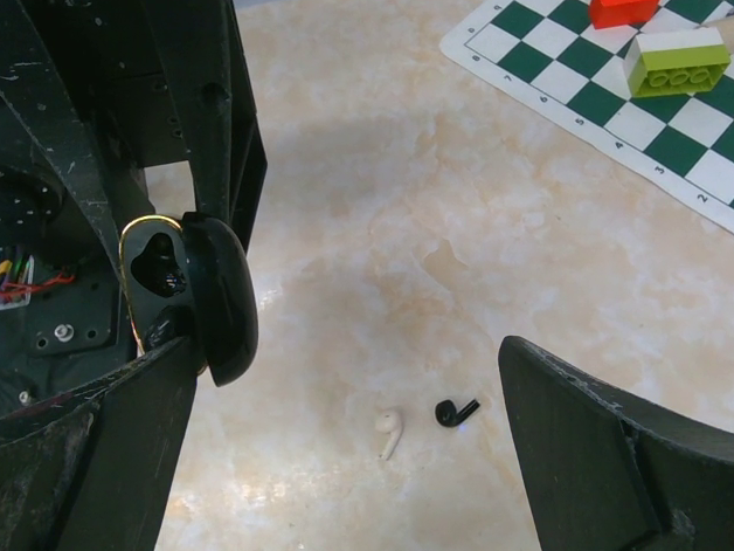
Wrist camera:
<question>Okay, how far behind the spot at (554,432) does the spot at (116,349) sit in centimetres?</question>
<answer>27.6</answer>
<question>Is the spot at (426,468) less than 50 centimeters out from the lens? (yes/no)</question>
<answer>yes</answer>
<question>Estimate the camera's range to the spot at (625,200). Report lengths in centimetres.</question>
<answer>39.4</answer>
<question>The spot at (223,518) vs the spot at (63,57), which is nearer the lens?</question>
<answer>spot at (63,57)</answer>
